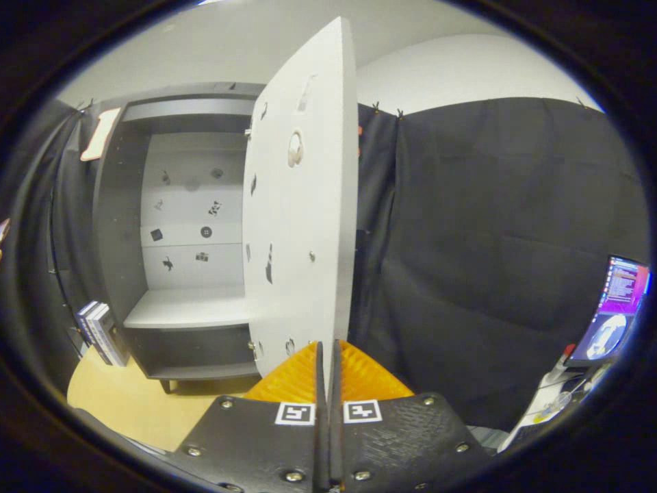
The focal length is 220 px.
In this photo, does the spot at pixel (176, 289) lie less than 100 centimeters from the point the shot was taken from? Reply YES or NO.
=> YES
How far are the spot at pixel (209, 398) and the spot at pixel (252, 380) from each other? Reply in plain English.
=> Going straight from the spot at pixel (209, 398) to the spot at pixel (252, 380) covers 172 millimeters.
